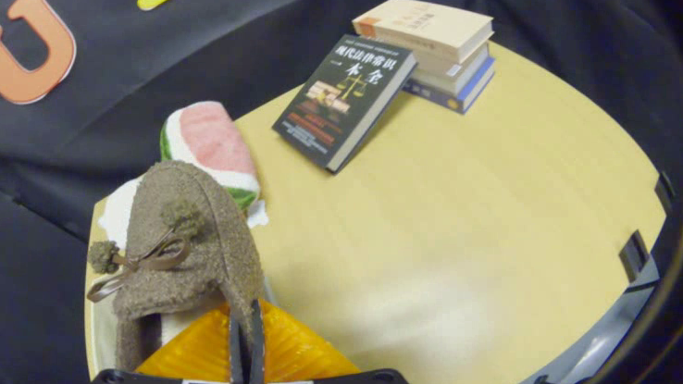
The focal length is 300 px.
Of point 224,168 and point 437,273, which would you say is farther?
point 224,168

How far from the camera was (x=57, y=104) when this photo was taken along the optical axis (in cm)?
45.8

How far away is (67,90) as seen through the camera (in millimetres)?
452

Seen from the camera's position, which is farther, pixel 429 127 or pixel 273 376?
pixel 429 127

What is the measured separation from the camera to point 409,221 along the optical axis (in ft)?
1.389

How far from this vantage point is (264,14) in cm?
58.1

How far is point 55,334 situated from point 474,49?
4.633 ft

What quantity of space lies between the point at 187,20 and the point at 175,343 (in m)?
0.722

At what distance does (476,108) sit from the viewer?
19.69 inches

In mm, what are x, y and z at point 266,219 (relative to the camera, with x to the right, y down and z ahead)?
(-124, 55, 492)

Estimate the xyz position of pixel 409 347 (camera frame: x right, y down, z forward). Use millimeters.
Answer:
(99, 217, 314)

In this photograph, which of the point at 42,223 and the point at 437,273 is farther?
the point at 42,223

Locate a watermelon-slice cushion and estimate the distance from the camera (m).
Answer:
[214,147], 0.442 m

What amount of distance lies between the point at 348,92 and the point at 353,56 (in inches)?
3.74

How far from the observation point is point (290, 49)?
0.681m

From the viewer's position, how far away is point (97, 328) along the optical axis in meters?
0.234

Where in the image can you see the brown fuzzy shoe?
[190,240]

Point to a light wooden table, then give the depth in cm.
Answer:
(472, 250), 36.7 cm

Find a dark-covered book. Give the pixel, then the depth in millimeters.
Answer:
(344, 101), 497 millimeters

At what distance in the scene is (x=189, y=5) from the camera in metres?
0.480

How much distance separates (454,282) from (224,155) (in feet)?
1.320
